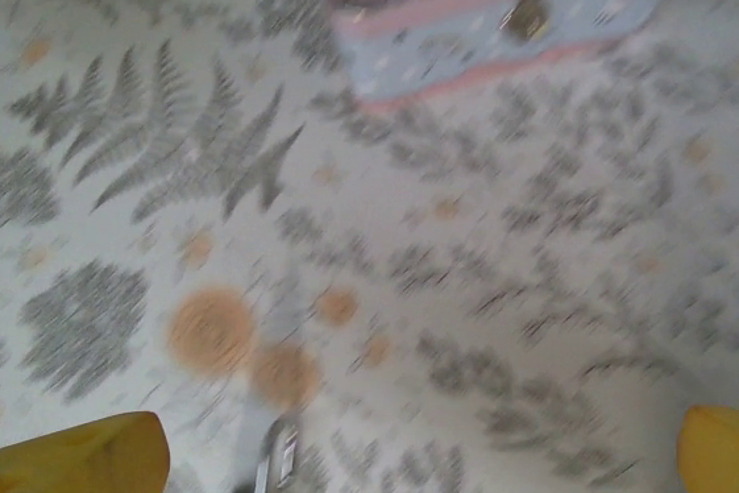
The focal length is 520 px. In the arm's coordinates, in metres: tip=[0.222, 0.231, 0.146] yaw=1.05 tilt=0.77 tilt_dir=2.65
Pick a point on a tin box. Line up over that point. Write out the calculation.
Tin box: at (427, 4)
Where the gripper would land: (429, 427)
Error right in the picture: about 0.003 m
Error up in the picture: about 0.157 m
Picture right, in the arm's axes = (cos(yaw), sin(yaw)) = (cos(1.05), sin(1.05)) = (0.498, 0.867)
Picture up, in the arm's axes = (-sin(yaw), cos(yaw)) = (-0.867, 0.498)
Move = error right * picture right + error up * picture up = 0.003 * (0.498, 0.867) + 0.157 * (-0.867, 0.498) = (-0.135, 0.081) m
Goal = tip + move = (0.222, 0.231) + (-0.135, 0.081) = (0.087, 0.312) m
Distance to move = sqrt((-0.135)^2 + 0.081^2) = 0.157 m
Lined up before moving (within 0.02 m)? 0.157 >= 0.02, so no
